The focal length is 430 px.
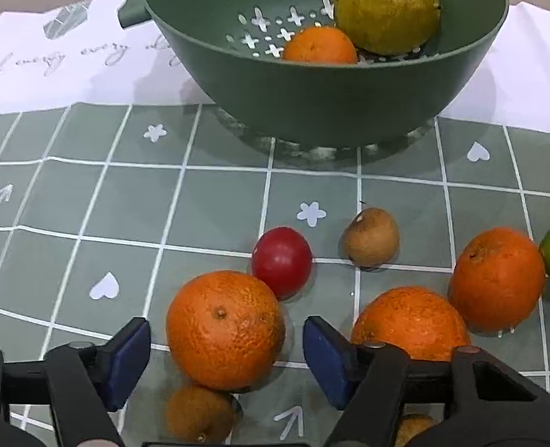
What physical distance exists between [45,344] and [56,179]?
4.03 inches

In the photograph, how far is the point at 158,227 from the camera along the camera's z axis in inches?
8.36

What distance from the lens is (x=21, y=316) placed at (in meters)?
0.19

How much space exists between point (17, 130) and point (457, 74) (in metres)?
0.28

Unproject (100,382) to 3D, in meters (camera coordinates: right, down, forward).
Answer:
(-0.041, 0.038, 0.091)

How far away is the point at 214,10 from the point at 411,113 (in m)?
0.15

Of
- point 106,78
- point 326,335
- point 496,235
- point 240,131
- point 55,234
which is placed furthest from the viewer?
point 106,78

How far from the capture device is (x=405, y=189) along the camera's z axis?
21.6 cm

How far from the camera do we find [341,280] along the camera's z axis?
0.632 ft

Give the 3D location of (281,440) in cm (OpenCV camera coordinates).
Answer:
(0.5, 8.7, 15.8)

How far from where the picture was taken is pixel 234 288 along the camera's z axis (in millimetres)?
156

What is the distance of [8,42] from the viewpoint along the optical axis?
327 millimetres

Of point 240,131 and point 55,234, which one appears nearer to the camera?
point 55,234

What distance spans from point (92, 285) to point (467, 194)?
0.649 feet

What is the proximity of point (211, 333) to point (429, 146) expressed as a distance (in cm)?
15.9

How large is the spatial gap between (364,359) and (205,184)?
0.466 ft

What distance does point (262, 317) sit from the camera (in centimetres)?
15.2

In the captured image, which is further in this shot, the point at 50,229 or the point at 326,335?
the point at 50,229

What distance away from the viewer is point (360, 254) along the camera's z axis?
0.602ft

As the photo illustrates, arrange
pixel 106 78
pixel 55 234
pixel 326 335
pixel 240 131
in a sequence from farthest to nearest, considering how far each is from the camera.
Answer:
1. pixel 106 78
2. pixel 240 131
3. pixel 55 234
4. pixel 326 335

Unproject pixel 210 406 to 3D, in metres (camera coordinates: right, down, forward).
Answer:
(-0.022, 0.068, 0.147)

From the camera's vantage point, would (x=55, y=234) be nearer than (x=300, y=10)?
Yes

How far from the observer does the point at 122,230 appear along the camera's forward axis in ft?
0.70
